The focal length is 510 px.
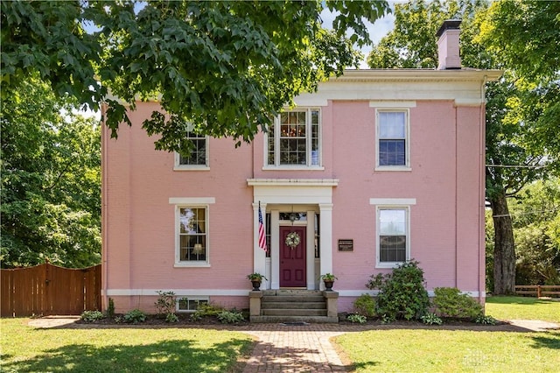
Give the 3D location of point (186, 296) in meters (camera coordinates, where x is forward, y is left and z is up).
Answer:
(15.60, 2.82, -3.33)

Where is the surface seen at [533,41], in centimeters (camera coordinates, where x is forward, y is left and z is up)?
(1325, -652, 373)

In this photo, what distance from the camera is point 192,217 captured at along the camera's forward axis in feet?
52.1

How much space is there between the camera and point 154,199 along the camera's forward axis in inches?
619

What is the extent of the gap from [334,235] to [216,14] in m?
9.82

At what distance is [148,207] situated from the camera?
51.5 ft

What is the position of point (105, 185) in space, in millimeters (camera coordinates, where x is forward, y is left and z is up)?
(15570, 5278, 40)

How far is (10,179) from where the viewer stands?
20297mm

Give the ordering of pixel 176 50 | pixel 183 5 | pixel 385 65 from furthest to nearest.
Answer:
1. pixel 385 65
2. pixel 183 5
3. pixel 176 50

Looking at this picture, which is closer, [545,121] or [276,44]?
[276,44]

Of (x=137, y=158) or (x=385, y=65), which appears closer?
(x=137, y=158)

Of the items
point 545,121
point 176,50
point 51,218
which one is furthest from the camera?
point 51,218

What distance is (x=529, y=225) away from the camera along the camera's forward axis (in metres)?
34.7

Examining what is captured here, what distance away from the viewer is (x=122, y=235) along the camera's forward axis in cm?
1555

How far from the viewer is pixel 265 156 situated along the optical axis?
15.8 m

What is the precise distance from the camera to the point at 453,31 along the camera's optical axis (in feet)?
53.8

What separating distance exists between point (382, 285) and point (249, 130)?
8.72 m

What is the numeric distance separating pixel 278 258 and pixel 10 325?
7.65 metres

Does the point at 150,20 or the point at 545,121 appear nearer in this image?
the point at 150,20

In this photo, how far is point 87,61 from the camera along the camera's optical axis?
667cm

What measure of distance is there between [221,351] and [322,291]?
6.19 m

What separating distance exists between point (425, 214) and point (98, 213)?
16.6 m

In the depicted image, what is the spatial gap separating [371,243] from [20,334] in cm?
967
